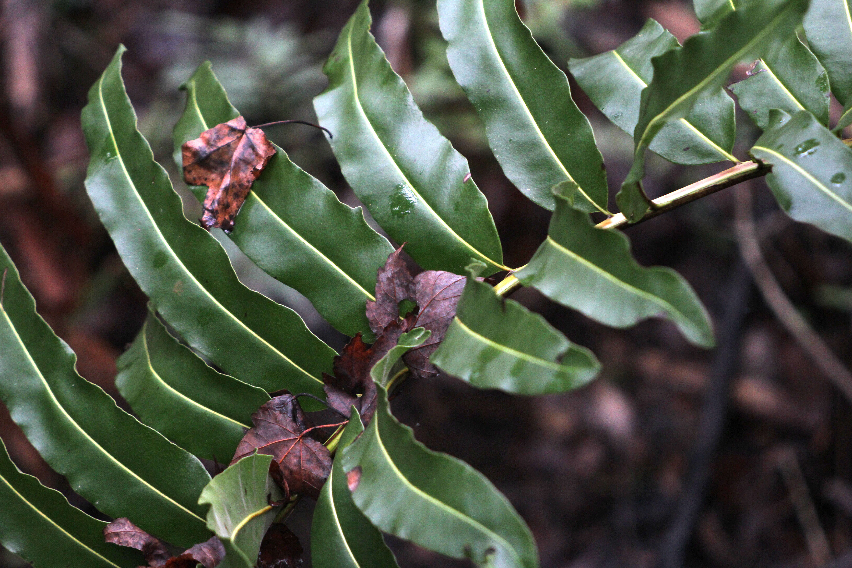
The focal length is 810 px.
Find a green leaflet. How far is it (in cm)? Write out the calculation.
Position in the image: (188, 258)
Edge pixels: (83, 112), (294, 391)
Size in pixels = sqrt((294 - 83)**2 + (391 - 112)**2) = 350 px
Actual size ~ 13.9 cm
Depth = focal length * actual size / size in pixels = 810 * 13.9 / 350 = 32.2 cm
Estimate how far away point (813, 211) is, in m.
0.261
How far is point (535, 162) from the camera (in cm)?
31.3
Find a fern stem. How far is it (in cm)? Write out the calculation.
Position in the image: (668, 206)
Edge pixels: (494, 288), (763, 163)
Size in pixels = sqrt((763 - 494)**2 + (288 - 163)**2) = 297 px
Actual size ~ 10.8 cm
Depth = focal length * actual size / size in pixels = 810 * 10.8 / 297 = 29.5 cm
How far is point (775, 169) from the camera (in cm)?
27.0
